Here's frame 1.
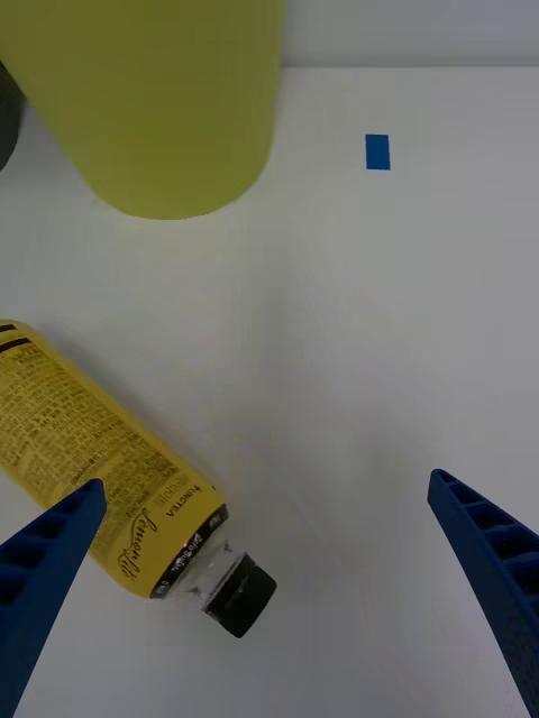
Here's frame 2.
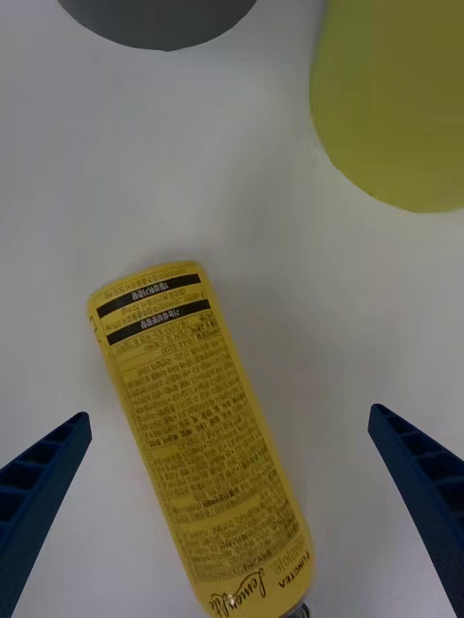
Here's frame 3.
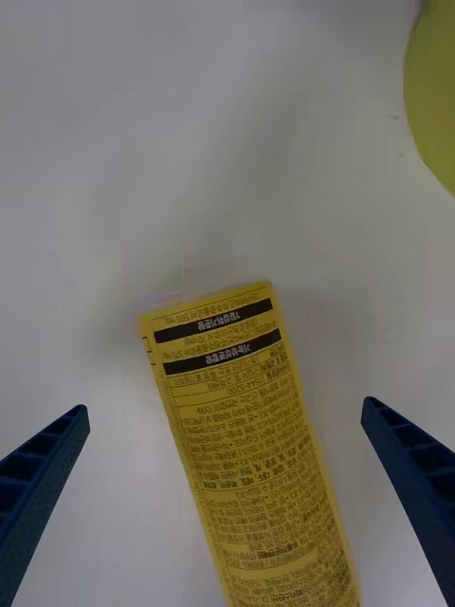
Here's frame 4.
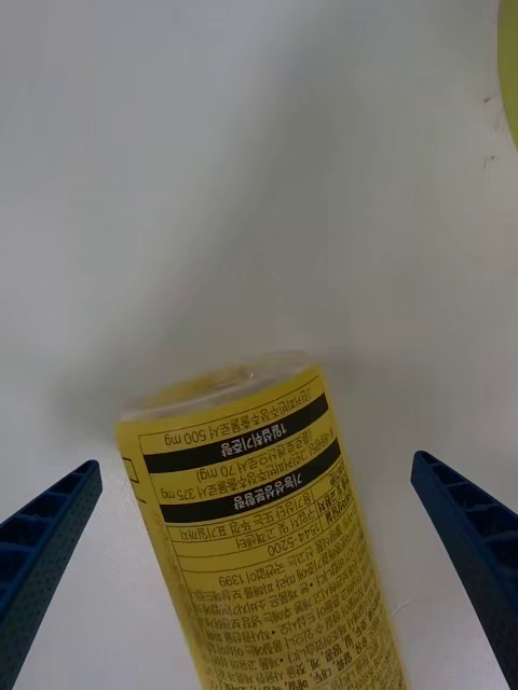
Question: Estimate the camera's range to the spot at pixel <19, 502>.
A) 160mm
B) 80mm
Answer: A) 160mm

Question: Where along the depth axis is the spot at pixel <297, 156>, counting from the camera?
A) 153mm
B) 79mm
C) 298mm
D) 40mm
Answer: A) 153mm

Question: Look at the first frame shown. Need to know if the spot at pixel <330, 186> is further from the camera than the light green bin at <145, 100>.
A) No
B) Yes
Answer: B) Yes

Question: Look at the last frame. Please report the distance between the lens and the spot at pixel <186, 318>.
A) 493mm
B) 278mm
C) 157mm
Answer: C) 157mm

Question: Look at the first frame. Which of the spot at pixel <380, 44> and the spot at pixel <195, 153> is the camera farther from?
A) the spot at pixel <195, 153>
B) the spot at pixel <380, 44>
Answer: B) the spot at pixel <380, 44>

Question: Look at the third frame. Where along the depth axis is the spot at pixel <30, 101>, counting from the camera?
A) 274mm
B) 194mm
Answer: B) 194mm

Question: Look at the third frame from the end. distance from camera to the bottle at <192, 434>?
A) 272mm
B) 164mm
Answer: B) 164mm

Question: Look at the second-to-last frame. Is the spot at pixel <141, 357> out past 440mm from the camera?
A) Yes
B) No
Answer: B) No

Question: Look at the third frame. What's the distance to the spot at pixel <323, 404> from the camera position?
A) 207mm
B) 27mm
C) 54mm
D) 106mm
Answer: A) 207mm

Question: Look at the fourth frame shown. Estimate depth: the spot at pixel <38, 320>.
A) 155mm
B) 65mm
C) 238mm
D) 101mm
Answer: A) 155mm

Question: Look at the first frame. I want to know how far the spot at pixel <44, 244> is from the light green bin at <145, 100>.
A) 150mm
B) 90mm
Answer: A) 150mm

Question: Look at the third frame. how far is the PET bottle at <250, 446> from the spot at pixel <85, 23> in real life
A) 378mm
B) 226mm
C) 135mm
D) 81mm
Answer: B) 226mm

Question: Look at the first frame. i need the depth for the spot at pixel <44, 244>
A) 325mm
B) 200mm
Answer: A) 325mm

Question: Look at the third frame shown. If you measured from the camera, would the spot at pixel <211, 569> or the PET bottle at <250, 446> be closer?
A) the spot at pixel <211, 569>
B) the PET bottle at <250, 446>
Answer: B) the PET bottle at <250, 446>

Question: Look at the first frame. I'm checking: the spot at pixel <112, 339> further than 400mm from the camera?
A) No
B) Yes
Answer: A) No

